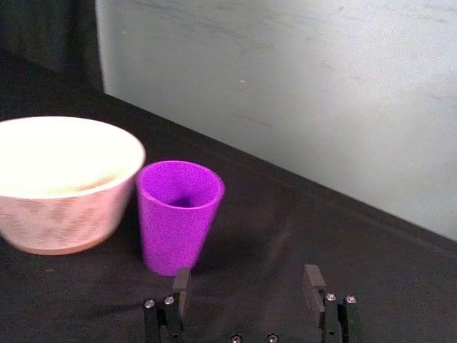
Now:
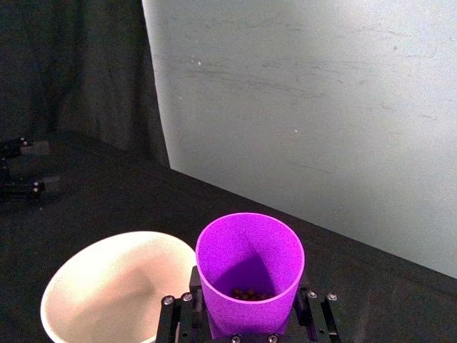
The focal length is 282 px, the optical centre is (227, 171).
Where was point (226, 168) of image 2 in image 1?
[167, 115]
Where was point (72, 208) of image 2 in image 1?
out of view
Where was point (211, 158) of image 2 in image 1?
[153, 104]
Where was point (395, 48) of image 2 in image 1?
[340, 8]
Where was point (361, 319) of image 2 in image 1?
[288, 224]
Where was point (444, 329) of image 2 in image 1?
[351, 232]
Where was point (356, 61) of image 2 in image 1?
[306, 16]
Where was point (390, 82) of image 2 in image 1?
[333, 41]
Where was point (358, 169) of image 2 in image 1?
[294, 124]
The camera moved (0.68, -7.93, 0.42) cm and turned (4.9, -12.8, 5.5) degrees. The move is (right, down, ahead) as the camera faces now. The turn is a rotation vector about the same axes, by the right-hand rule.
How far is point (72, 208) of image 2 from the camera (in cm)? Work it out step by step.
In image 1: out of view, so can't triangulate
Depth by eye ~ 47.5 cm
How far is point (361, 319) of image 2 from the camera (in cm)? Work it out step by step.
In image 1: (288, 224)
Lens distortion: small
With the camera's turn undone = (288, 224) rotated by (-4.9, 12.8, -5.5) degrees = (367, 245)
Disparity in y = 245 - 319 = -74 px
Pixels from centre = 245 - 171 = 74 px
Depth = (focal length * move down - pixels from centre * move ahead) / disparity = (282 * (-7.93) - 74 * 0.42) / (-74) = (-2236.26 - 31.08) / (-74) = -2267.34 / (-74) = 30.6 cm
